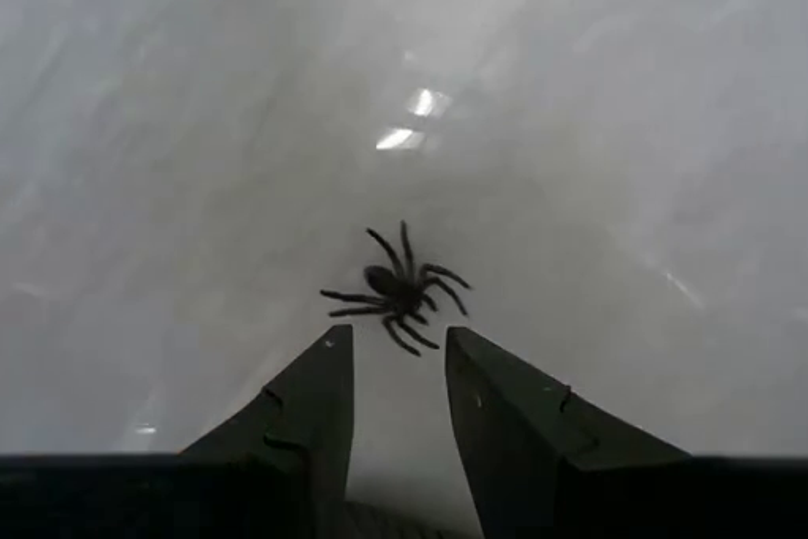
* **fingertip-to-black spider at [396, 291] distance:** 0.9 inches
